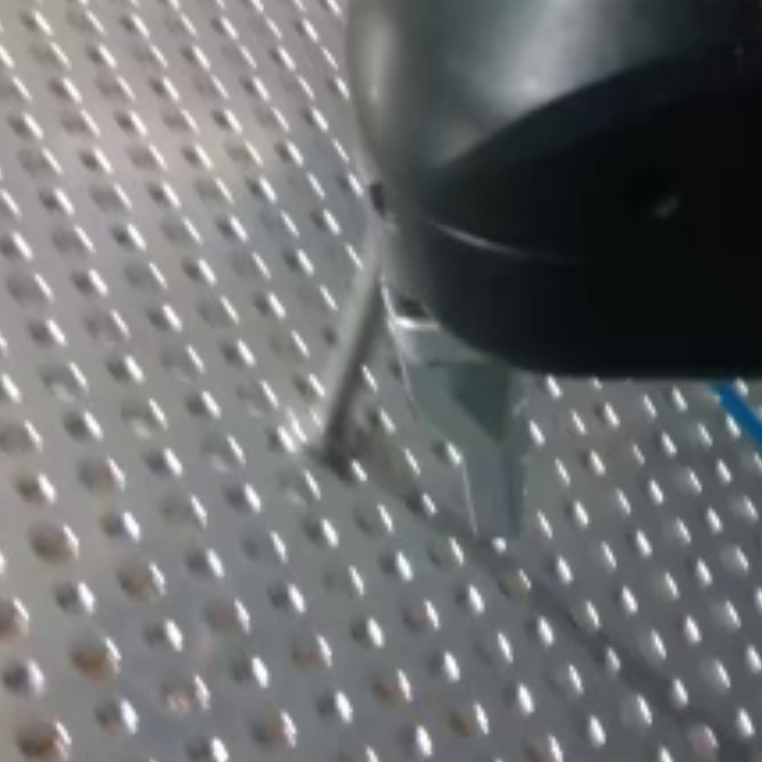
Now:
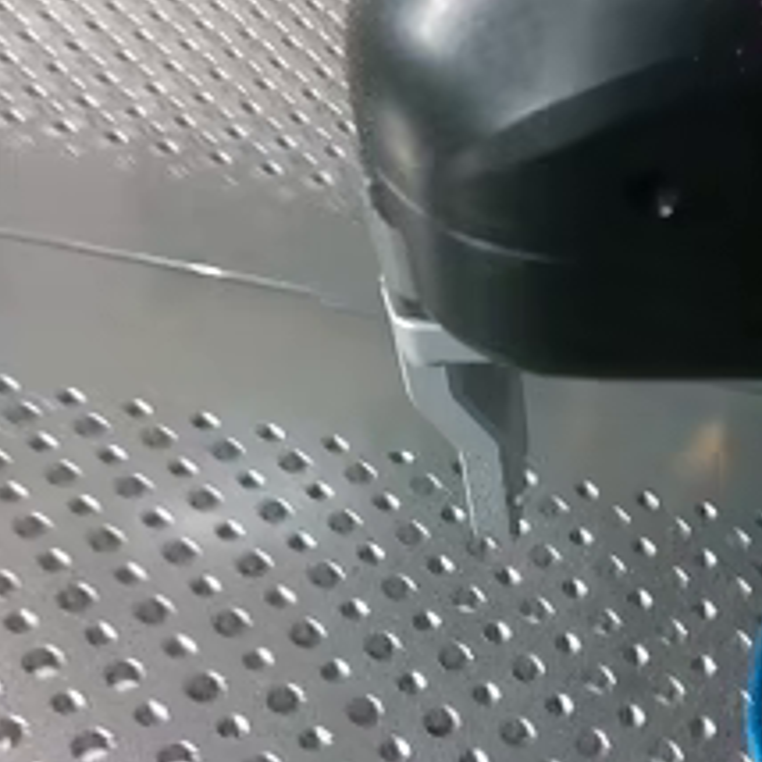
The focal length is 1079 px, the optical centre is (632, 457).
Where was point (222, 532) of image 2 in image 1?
out of view
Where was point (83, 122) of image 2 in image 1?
out of view
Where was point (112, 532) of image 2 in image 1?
out of view
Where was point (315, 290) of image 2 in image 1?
out of view
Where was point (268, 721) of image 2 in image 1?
[165, 39]
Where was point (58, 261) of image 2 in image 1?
out of view
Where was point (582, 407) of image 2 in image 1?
out of view
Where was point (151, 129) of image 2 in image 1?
out of view
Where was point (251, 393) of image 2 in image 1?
out of view
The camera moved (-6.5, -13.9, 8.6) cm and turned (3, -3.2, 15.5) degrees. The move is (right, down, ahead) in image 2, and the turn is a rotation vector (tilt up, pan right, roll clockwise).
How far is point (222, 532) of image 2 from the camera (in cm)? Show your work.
Match in image 1: out of view, so can't triangulate
Estimated depth ≈ 31.1 cm
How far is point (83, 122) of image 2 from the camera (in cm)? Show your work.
Match in image 1: out of view, so can't triangulate
Estimated depth ≈ 42.6 cm
